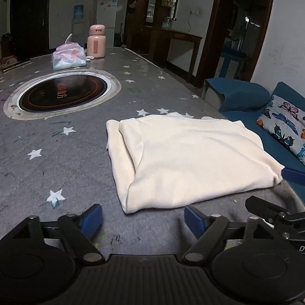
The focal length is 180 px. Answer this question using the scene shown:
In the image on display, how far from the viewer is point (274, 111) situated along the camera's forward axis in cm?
112.8

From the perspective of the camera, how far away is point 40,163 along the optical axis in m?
0.204

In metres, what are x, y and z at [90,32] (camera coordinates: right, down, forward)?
(-0.243, -0.498, 0.555)

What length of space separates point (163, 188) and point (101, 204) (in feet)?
0.228

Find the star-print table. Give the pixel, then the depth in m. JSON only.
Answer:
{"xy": [25, 164], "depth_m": 0.198}

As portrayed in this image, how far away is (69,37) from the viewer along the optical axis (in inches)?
23.88

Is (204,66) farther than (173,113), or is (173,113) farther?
(204,66)

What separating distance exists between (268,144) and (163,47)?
2.657 metres

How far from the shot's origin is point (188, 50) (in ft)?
7.584

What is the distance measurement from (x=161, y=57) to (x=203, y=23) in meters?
1.209

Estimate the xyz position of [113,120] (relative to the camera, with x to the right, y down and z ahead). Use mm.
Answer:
(-64, -55, 282)

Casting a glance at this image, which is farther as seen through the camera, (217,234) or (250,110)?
(250,110)

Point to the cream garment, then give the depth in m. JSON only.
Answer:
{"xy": [189, 159], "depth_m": 0.221}

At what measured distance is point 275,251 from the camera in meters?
0.049

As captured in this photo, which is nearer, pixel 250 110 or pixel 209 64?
pixel 250 110

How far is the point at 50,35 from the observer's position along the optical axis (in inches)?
120.76

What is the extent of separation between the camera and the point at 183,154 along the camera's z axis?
228mm

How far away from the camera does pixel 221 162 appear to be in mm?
227

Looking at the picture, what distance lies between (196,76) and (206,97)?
4.466 ft
